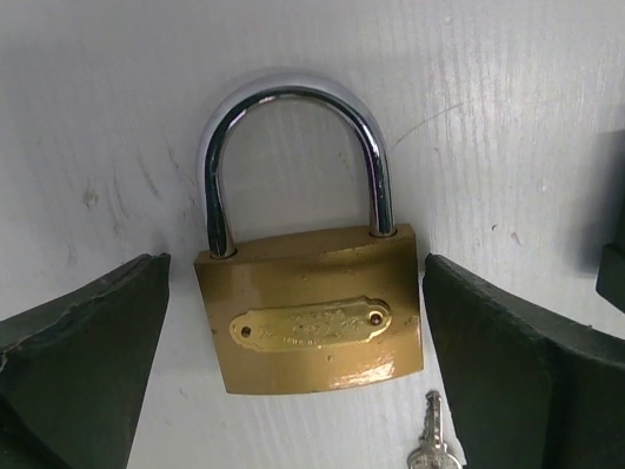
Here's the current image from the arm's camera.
Q: If a detector's box slid from the brass padlock at pixel (312, 311) onto the key at pixel (432, 464) by mistake, did it slide left or right?
A: right
Q: A point further along the ray from the brass padlock at pixel (312, 311) past the key at pixel (432, 464) lies on which side of the key at pixel (432, 464), right or left?
A: right
Q: If the picture were mirrored top-to-bottom, would the brass padlock at pixel (312, 311) then sit nearer the bottom edge than the key at pixel (432, 464)?
A: yes
